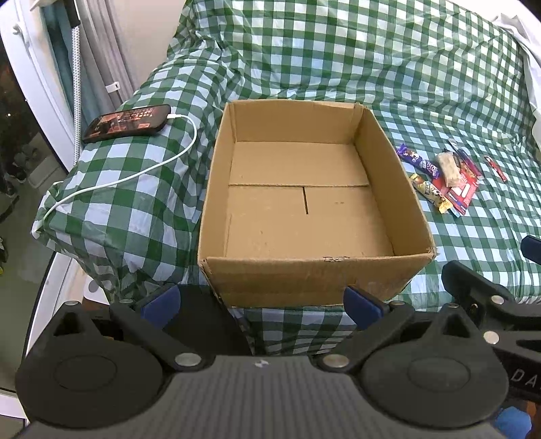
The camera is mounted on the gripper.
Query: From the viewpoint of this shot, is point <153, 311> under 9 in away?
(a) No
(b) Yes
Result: (b)
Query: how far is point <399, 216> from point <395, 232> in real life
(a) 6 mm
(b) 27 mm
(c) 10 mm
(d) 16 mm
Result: (b)
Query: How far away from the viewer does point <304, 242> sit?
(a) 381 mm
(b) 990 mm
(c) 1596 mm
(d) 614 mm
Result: (a)
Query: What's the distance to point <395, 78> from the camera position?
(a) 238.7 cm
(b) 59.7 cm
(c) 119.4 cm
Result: (b)
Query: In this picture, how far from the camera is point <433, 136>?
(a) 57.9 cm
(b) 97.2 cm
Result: (a)
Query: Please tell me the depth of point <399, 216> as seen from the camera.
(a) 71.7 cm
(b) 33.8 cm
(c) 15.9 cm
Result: (b)
